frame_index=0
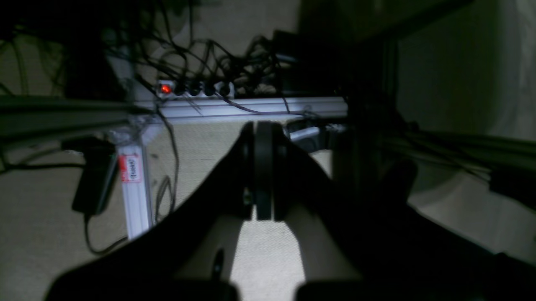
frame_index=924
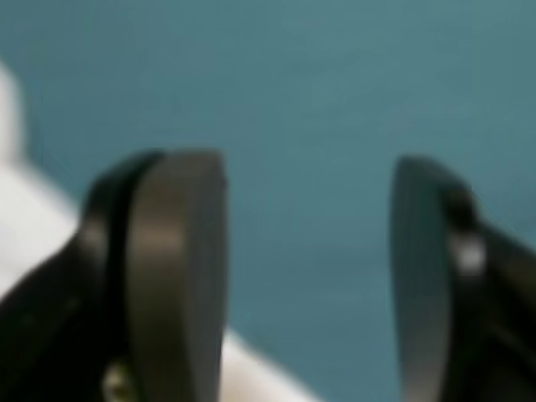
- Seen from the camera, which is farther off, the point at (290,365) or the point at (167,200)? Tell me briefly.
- Farther: the point at (290,365)
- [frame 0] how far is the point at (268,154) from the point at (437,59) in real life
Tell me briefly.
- ~421 millimetres
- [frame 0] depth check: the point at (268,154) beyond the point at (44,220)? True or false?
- False
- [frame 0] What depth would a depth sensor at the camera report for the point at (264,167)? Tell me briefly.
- Close to 91 millimetres.
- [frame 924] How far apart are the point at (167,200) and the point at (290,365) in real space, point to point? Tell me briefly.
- approx 104 millimetres
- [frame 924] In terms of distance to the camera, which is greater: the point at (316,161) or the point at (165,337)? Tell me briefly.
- The point at (316,161) is deeper.
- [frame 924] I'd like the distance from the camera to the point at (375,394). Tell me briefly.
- Maybe 176 millimetres.
